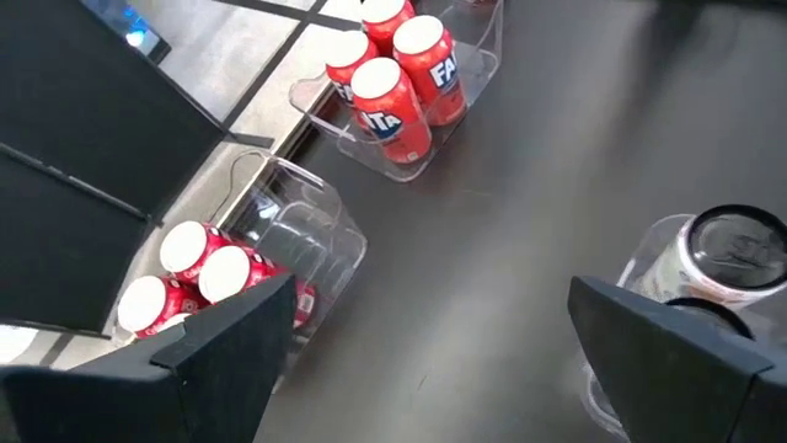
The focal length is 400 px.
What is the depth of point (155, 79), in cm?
161.8
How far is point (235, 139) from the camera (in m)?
1.903
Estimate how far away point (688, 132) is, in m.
0.427
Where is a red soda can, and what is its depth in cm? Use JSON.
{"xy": [384, 92], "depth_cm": 41.1}
